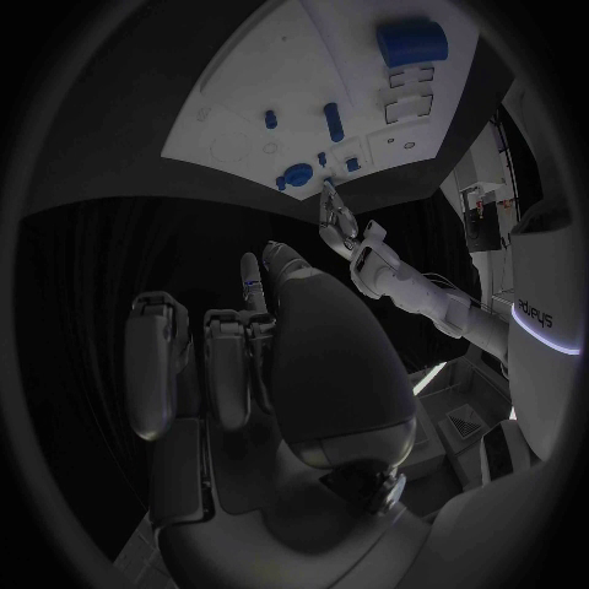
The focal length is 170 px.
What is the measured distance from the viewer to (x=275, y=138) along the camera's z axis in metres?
0.205

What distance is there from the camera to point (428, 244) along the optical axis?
0.992m

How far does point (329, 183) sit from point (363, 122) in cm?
17.0

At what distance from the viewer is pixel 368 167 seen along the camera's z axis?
1.027 ft

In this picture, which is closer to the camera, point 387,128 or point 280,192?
point 387,128

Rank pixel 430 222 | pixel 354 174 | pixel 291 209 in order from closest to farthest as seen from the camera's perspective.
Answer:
pixel 354 174 → pixel 291 209 → pixel 430 222

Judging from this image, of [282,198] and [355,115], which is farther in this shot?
[282,198]

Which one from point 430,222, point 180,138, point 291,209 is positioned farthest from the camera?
point 430,222

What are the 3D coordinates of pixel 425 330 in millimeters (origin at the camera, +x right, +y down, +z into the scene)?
(1048, 227, 1013)

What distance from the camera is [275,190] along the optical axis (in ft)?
1.304

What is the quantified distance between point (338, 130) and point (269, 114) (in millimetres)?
79

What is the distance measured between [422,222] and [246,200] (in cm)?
129.5

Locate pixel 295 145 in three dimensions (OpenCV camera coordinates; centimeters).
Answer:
(0.8, -19.6, 22.9)

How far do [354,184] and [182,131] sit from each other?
0.438 m

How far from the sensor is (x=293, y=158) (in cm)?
26.6

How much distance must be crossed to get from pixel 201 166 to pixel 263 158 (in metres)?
0.107

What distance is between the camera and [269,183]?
33.8 cm

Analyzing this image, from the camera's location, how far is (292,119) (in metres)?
0.161

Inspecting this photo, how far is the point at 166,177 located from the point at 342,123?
29.6 cm

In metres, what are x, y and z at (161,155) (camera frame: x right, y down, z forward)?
(-0.182, -0.158, 0.158)

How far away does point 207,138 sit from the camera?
167mm

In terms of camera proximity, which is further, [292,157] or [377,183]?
[377,183]

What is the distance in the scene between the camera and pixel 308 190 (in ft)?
1.380
